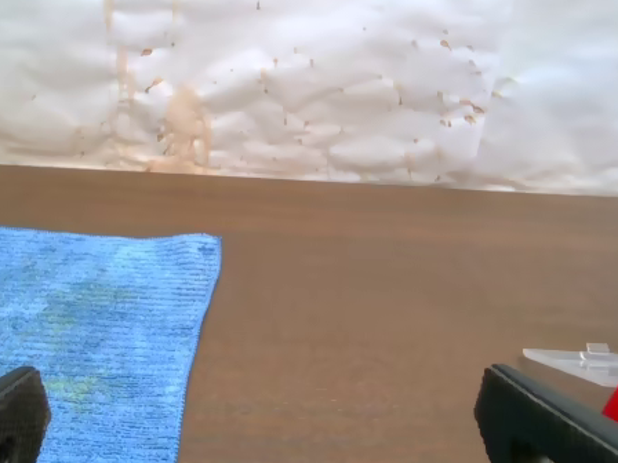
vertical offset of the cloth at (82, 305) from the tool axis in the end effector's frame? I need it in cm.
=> 14.8 down
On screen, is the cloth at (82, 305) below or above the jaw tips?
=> above
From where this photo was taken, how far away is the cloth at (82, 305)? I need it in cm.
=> 37.0
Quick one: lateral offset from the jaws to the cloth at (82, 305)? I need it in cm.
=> 15.6 to the left
